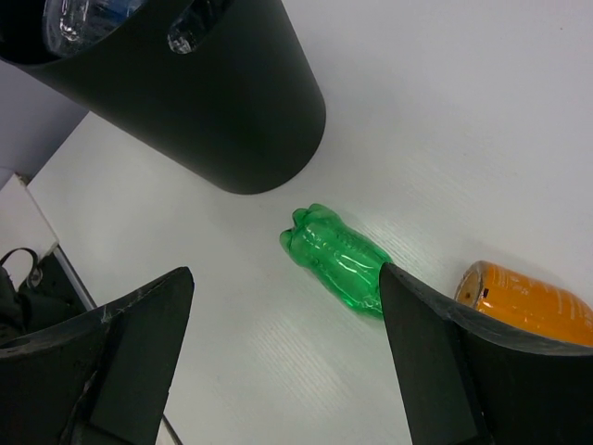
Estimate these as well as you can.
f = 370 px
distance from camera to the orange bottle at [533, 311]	247 mm
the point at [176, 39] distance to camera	219 mm
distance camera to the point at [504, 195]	335 mm
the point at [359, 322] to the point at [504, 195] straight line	178 mm
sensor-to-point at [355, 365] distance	339 mm
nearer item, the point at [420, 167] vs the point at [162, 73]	The point at [162, 73]
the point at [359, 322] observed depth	348 mm
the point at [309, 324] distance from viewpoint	364 mm
